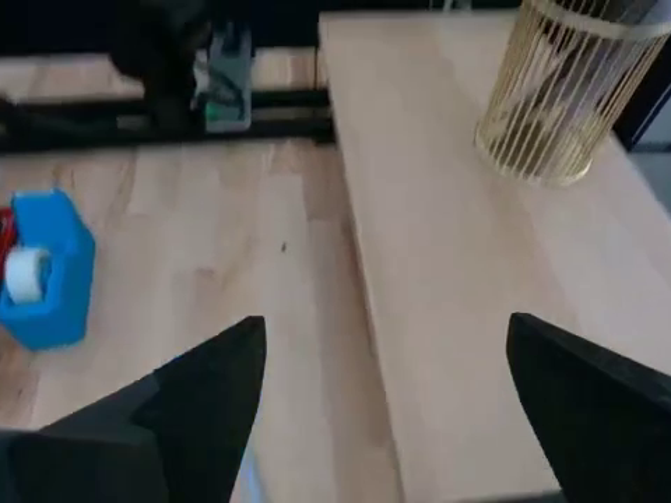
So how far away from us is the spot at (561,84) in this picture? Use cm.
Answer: 24.8
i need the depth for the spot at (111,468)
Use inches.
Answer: 1.9
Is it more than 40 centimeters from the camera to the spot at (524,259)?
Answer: no
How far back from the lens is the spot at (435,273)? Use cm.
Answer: 24.6
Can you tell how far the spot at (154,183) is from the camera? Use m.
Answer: 0.487
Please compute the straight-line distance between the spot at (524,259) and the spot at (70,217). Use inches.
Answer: 14.3
